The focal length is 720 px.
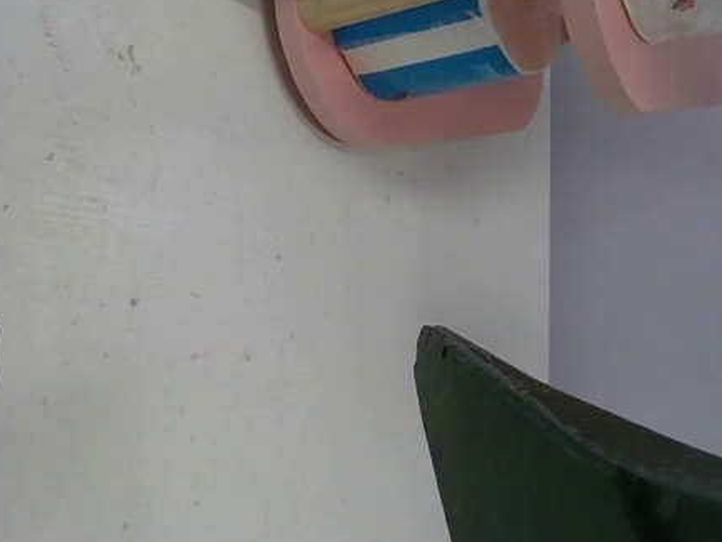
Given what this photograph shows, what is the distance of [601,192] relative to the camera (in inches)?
33.09

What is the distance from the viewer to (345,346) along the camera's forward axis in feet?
1.701

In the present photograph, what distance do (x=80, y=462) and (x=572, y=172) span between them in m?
0.672

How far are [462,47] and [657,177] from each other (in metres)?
0.456

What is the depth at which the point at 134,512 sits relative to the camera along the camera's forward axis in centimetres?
36.1

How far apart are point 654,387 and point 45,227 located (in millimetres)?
667

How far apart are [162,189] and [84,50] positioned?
83 millimetres

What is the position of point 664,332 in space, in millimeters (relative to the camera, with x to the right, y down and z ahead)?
(301, 62, 799)

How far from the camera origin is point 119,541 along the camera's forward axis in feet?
1.158

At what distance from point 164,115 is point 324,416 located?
232 millimetres

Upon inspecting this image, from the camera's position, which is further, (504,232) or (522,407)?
(504,232)

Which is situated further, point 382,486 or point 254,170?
point 382,486

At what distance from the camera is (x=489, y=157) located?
2.348ft

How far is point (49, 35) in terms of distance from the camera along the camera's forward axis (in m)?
0.320

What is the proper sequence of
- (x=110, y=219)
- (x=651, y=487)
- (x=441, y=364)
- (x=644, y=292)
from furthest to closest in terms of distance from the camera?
(x=644, y=292) → (x=110, y=219) → (x=441, y=364) → (x=651, y=487)

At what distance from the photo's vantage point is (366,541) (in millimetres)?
536

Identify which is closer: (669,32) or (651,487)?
(651,487)

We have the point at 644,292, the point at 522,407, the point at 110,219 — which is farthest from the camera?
the point at 644,292

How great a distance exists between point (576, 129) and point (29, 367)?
70.1cm

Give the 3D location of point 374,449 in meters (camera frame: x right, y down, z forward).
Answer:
(0.008, 0.132, 0.546)

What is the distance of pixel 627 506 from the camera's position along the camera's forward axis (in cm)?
7.7

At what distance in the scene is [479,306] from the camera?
693 mm

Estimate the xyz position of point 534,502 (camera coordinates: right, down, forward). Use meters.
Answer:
(0.021, 0.029, 0.098)
